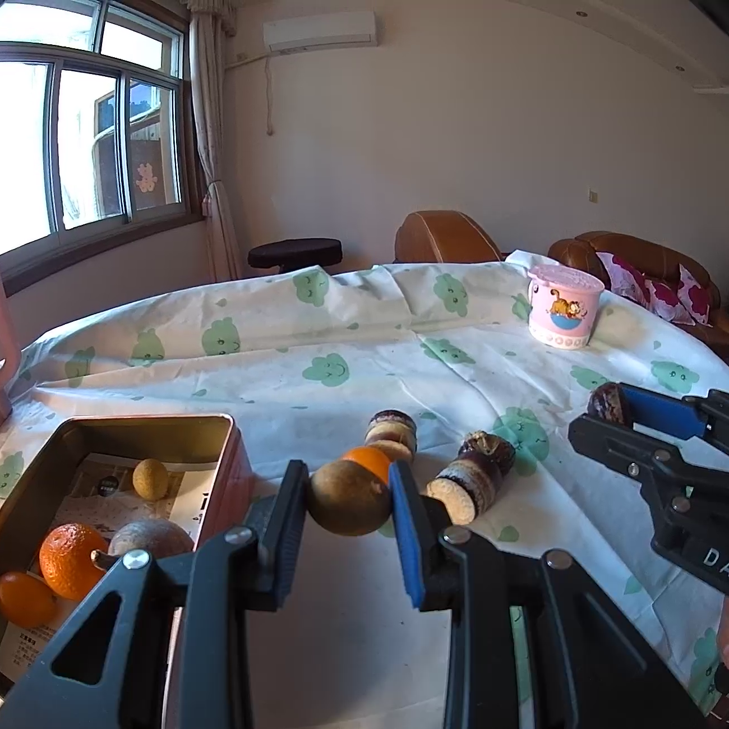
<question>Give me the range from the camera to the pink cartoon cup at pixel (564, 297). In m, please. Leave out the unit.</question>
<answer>0.323</answer>
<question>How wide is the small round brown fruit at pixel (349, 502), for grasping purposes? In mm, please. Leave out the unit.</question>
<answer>27</answer>
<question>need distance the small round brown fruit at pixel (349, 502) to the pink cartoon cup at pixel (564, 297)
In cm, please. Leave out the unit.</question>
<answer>35.6</answer>
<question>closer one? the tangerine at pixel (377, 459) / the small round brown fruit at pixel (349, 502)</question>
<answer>small round brown fruit</answer>
